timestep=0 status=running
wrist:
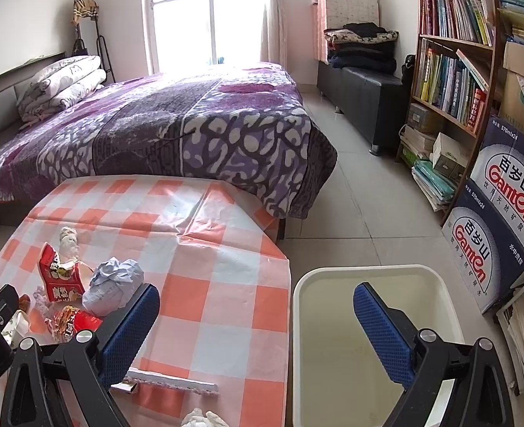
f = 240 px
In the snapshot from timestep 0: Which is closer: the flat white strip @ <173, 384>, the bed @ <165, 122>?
The flat white strip
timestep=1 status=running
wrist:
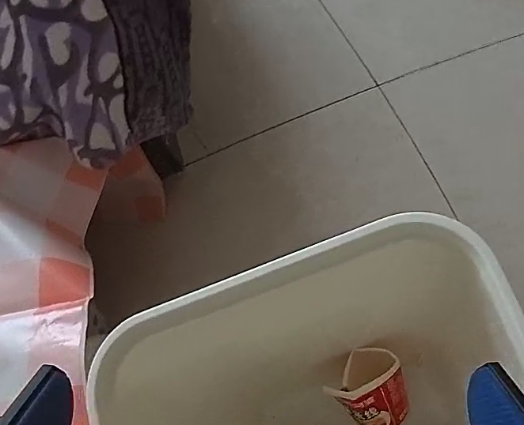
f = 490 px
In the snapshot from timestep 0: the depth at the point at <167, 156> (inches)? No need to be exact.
19 in
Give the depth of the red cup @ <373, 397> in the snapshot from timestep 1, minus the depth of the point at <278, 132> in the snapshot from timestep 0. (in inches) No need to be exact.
-4 in
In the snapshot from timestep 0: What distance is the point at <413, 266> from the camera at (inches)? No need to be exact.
11 in
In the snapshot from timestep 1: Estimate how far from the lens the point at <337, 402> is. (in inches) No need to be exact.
16 in
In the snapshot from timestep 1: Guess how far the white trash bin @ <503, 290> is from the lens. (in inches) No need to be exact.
8 in
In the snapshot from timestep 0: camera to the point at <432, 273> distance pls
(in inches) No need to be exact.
11 in
